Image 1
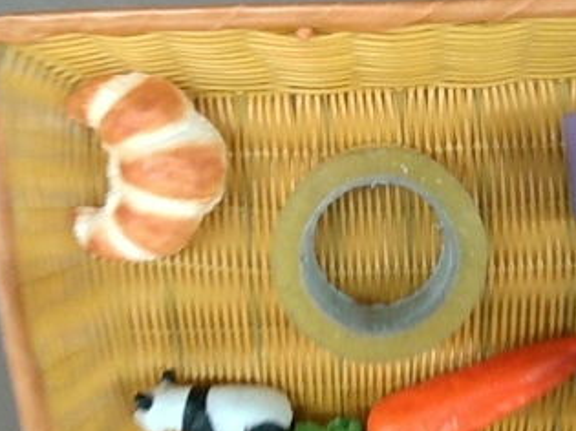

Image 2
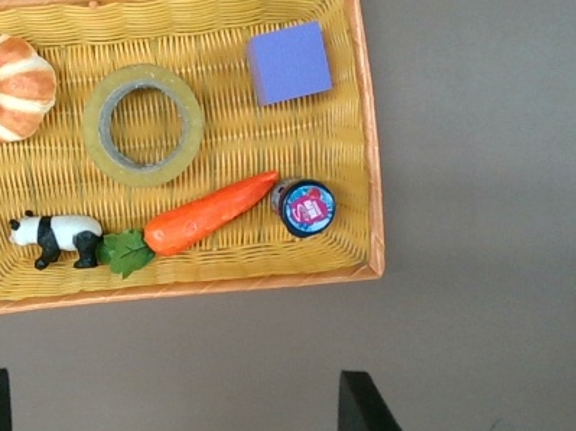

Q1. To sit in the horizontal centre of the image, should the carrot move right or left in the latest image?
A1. right

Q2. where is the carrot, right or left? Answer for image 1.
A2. right

